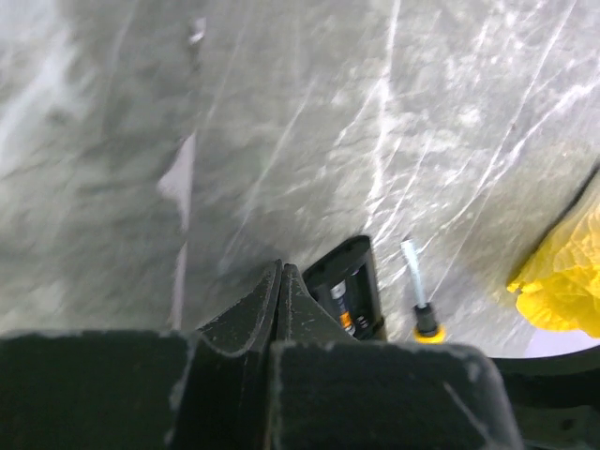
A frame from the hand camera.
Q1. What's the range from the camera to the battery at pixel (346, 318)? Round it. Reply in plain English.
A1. The battery at pixel (346, 318) appears at a camera distance of 18 cm.

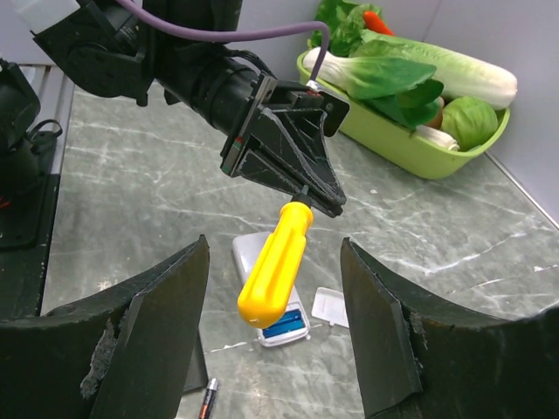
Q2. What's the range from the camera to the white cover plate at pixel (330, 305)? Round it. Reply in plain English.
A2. The white cover plate at pixel (330, 305) appears at a camera distance of 39 cm.

